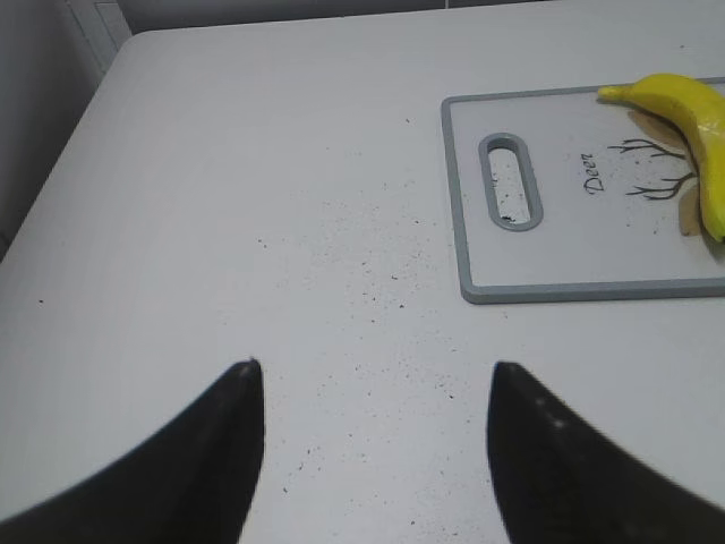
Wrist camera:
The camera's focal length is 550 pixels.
- How far is pixel (x=292, y=271) from where the picture was taken?
(A) 19.6 cm (B) 92.4 cm (C) 42.5 cm
- C
- How far into the scene is the board seen at (x=469, y=244), counting from the camera?
(A) 102.0 cm (B) 65.6 cm (C) 158.6 cm (D) 42.2 cm
- D
- how far away is pixel (x=605, y=247) from the camera in this shot
(A) 40.7 cm (B) 62.1 cm (C) 94.8 cm
- A
- Is the distance from the camera to pixel (x=552, y=362) smaller than the distance from the camera to pixel (x=614, y=81)?
(A) No (B) Yes
- B
- In this picture, how far from the camera is pixel (x=144, y=101)?
(A) 58.5 cm (B) 100.6 cm
- A
- Which of pixel (x=540, y=76) and pixel (x=352, y=442) is at the front, depth-wise?
(A) pixel (x=540, y=76) (B) pixel (x=352, y=442)
- B
